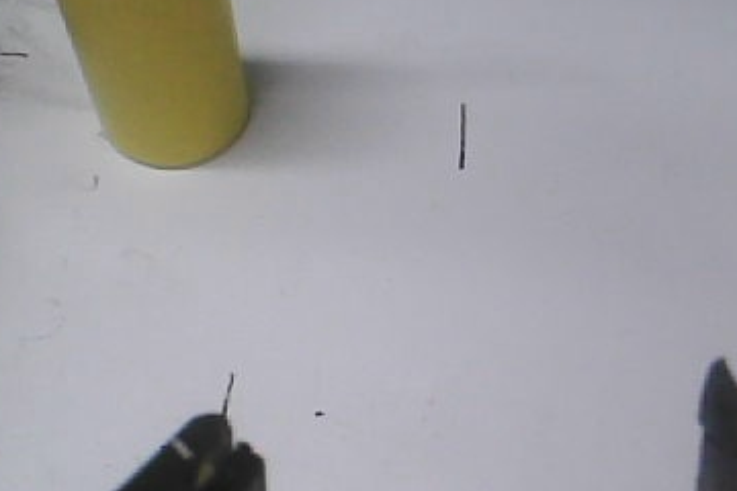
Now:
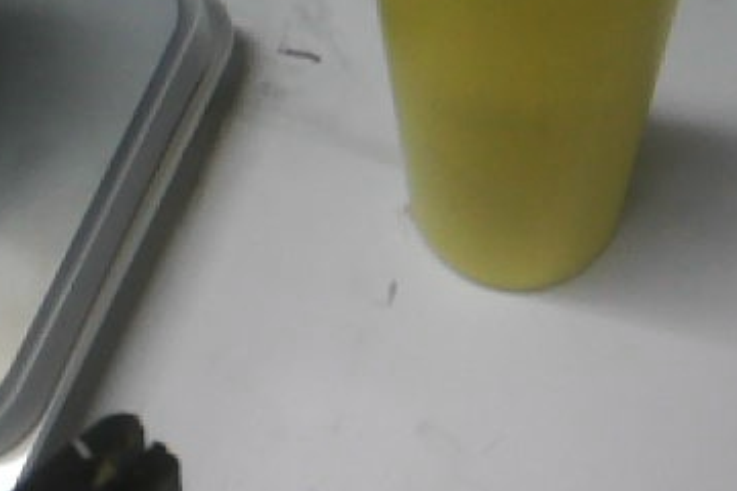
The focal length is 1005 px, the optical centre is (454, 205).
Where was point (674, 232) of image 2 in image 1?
[285, 122]
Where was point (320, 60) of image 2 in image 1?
[27, 56]
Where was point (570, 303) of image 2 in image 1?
[220, 171]
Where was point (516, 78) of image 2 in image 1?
out of view
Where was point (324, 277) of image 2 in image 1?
[46, 182]
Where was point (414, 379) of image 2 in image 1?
[117, 230]
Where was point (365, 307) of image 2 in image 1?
[78, 195]
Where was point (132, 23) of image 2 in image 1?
out of view
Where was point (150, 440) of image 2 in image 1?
on the gripper
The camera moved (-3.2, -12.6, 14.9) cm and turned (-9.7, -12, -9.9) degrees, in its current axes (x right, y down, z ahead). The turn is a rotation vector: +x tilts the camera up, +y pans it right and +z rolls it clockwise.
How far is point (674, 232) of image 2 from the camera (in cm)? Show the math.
Same point in image 1: (285, 122)
Lens distortion: small
Corrected for the turn = (285, 122) rotated by (9.7, 12, 9.9) degrees = (527, -62)
Disparity in y = -62 − 232 = -294 px
Pixels from centre = -62 − 205 = -267 px
Depth = (focal length × move down − pixels from centre × move ahead) ÷ disparity = (1005 × (-12.6) − (-267) × 14.9) ÷ (-294) = (-12663 − (-3978.3)) ÷ (-294) = -8684.7 ÷ (-294) = 29.5 cm
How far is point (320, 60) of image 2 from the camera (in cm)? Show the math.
Same point in image 1: (27, 56)
Lens distortion: small
Corrected for the turn = (27, 56) rotated by (9.7, 12, 9.9) degrees = (290, -162)
Disparity in y = -162 − 60 = -222 px
Pixels from centre = -162 − 205 = -367 px
Depth = (focal length × move down − pixels from centre × move ahead) ÷ disparity = (1005 × (-12.6) − (-367) × 14.9) ÷ (-222) = (-12663 − (-5468.3)) ÷ (-222) = -7194.7 ÷ (-222) = 32.4 cm
